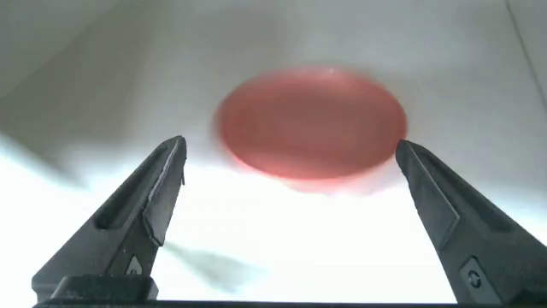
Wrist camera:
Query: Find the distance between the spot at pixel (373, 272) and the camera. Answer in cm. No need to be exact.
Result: 21 centimeters.
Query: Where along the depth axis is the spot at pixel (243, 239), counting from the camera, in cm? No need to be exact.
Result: 24 centimeters.
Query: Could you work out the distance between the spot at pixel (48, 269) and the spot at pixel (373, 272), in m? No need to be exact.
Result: 0.20 meters.
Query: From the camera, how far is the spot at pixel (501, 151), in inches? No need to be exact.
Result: 10 inches.
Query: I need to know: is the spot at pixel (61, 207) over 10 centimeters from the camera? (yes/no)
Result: Yes.
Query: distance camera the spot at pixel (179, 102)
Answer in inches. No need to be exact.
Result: 15 inches.
